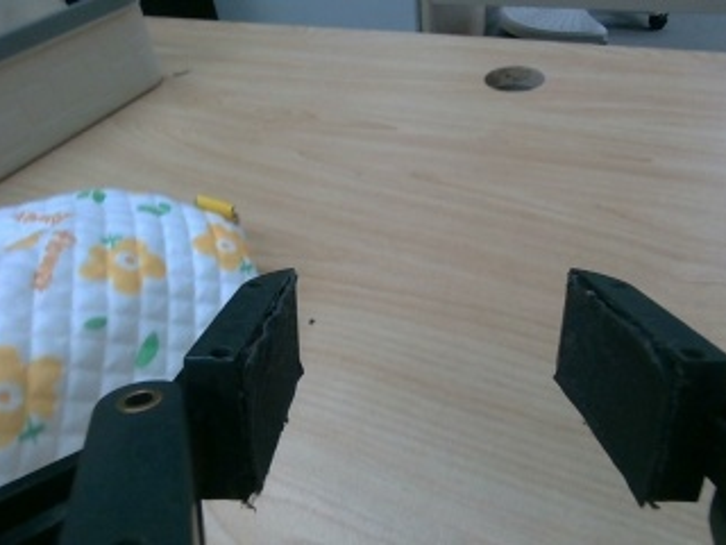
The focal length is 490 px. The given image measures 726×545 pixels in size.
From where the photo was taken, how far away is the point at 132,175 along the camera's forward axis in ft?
1.221

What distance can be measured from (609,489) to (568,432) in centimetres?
2.4

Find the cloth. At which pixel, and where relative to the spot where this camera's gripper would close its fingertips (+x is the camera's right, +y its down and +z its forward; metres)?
(53, 296), offset (-0.126, 0.002, 0.070)

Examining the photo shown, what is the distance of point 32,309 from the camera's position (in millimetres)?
178

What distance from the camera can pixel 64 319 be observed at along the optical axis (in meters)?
0.180

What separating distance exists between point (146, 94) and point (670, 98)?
454 millimetres

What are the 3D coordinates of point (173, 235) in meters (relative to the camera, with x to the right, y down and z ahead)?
(-0.084, -0.017, 0.224)

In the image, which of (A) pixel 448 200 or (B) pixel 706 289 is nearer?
(B) pixel 706 289

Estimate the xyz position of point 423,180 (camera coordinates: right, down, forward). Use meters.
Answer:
(0.039, -0.060, 0.318)

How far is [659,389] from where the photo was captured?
64mm

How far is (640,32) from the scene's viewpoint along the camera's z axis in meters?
1.724

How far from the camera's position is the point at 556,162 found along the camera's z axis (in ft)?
1.029

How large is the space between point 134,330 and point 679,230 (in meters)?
0.268

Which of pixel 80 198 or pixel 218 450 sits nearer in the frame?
pixel 218 450

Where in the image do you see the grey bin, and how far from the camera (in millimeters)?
(19, 91), 381 millimeters

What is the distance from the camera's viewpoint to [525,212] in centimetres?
28.3

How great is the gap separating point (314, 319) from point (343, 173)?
127 mm

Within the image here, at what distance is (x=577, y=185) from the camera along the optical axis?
0.294 meters

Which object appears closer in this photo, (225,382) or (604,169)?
(225,382)
